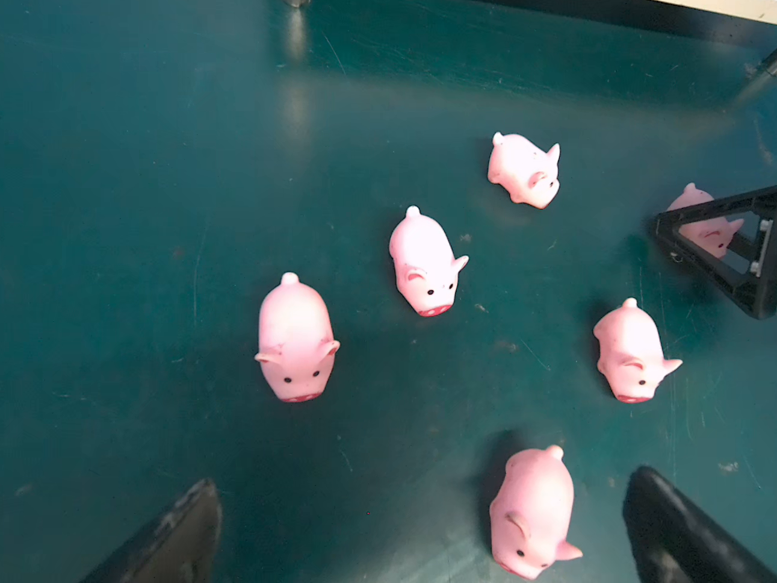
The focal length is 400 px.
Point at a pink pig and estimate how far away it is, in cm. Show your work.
Location: (535, 511)
Opposite edges: (490, 519), (572, 508)
Apparent size = sqrt((572 - 490)**2 + (519 - 508)**2) = 83 px
Real size ~ 3.5 cm
Distance = focal length * real size / apparent size = 400 * 3.5 / 83 = 16.9 cm
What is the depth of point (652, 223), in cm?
27.9
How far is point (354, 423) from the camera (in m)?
0.183
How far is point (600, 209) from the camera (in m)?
0.271
